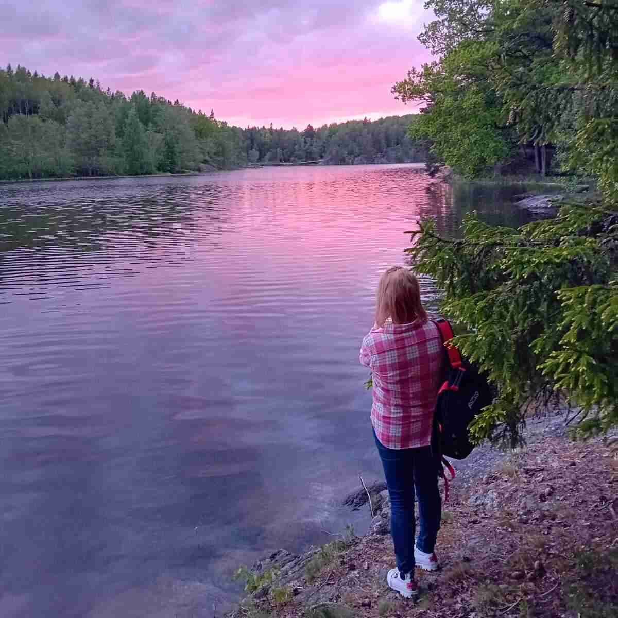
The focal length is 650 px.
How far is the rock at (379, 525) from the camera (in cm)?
582.0
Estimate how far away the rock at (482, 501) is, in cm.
551.2
